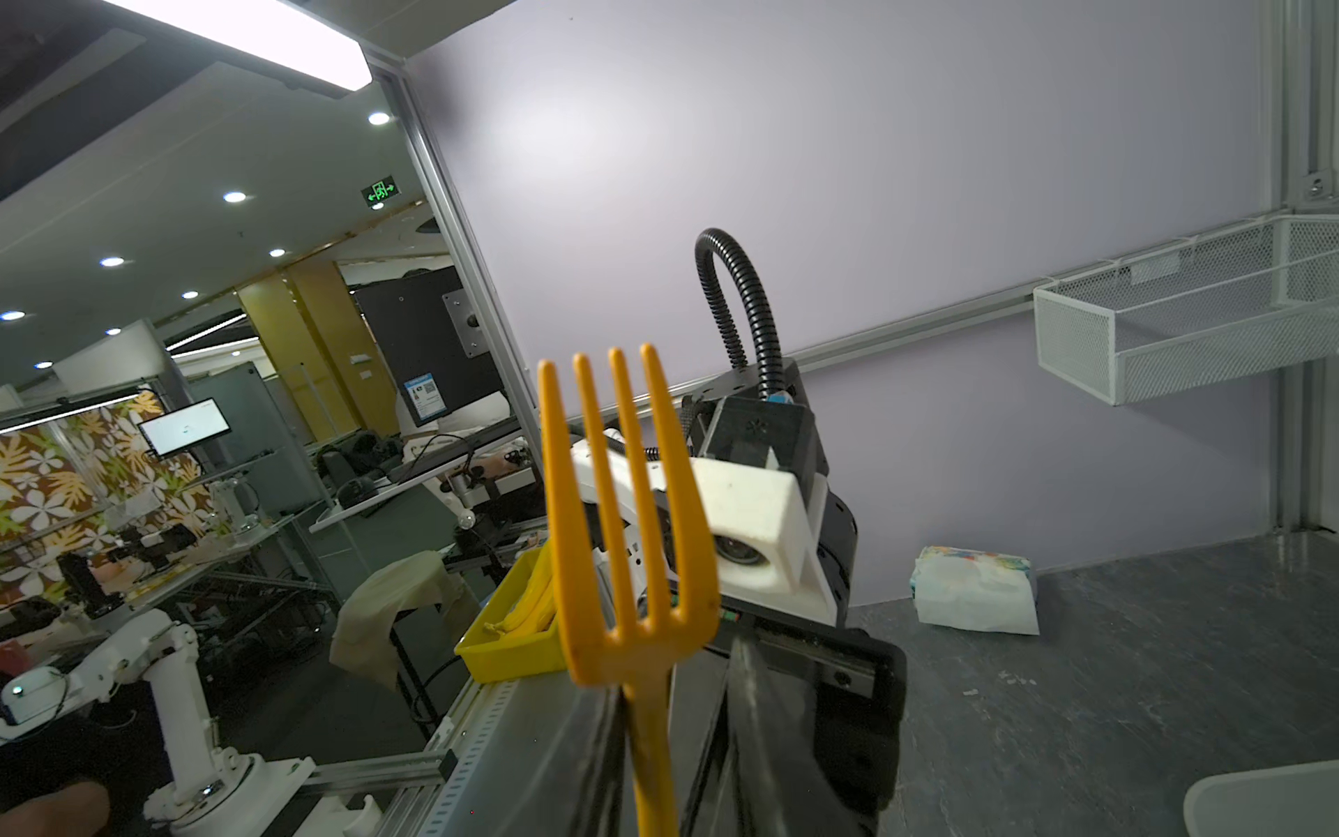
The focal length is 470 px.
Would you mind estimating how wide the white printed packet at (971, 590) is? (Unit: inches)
4.0 inches.

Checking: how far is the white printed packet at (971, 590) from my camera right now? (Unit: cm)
63.0 centimeters.

